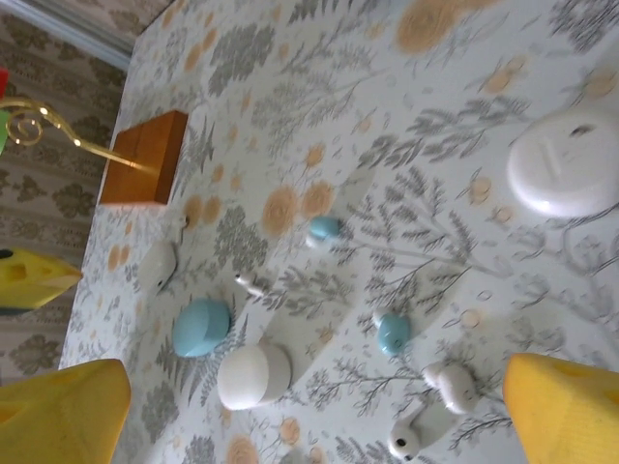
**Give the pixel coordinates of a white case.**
253,375

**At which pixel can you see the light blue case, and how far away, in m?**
201,328, 0.305 meters

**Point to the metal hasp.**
No metal hasp visible.

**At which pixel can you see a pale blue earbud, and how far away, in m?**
394,332, 0.203 meters

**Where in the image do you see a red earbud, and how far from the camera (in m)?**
No red earbud in view.

